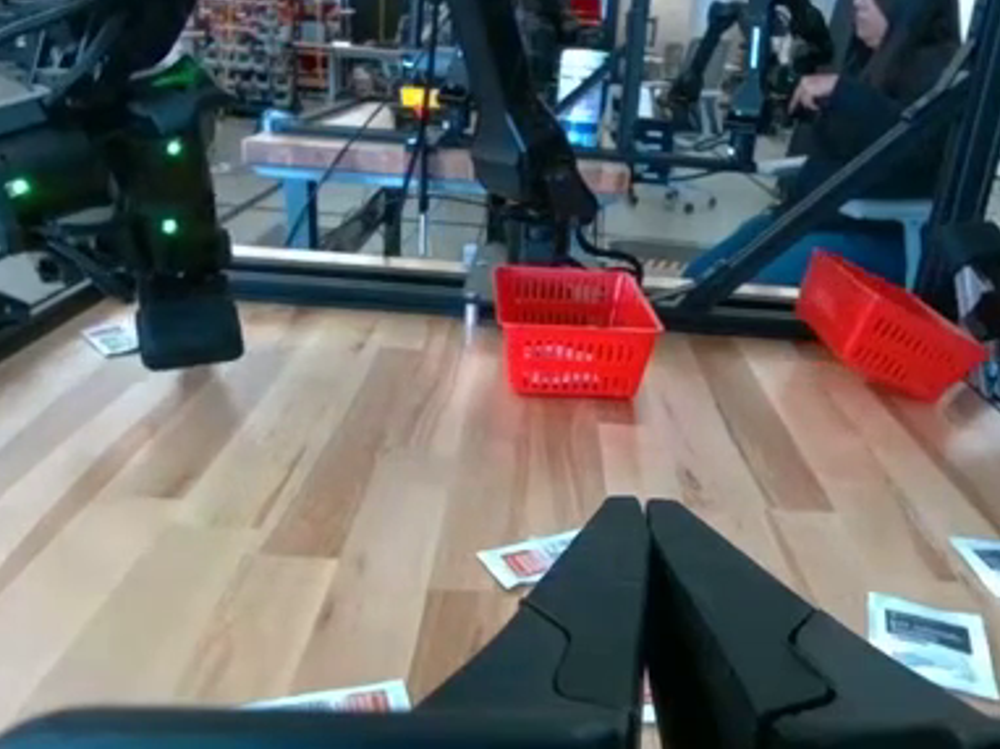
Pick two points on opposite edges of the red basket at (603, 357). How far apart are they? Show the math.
Real span ≈ 10.9 cm
Edges: (503, 332), (660, 332)
Span in pixels = 660 - 503 = 157 px
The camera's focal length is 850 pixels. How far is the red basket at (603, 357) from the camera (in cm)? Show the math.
Distance from the camera = focal length · real span / span in pixels = 850 · 10.9 / 157 = 59.0 cm
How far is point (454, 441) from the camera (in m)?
0.54
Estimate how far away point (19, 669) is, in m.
0.33
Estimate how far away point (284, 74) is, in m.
3.77
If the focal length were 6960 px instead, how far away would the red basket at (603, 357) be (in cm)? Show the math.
Distance from the camera = focal length · real span / span in pixels = 6960 · 10.9 / 157 = 483.2 cm
